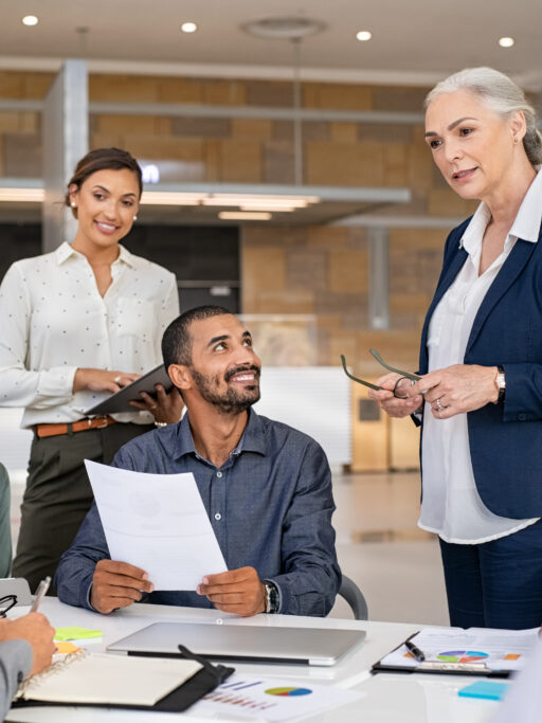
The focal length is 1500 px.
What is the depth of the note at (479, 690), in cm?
207.2
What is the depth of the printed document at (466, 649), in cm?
231.6
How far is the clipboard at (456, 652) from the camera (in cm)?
233.5
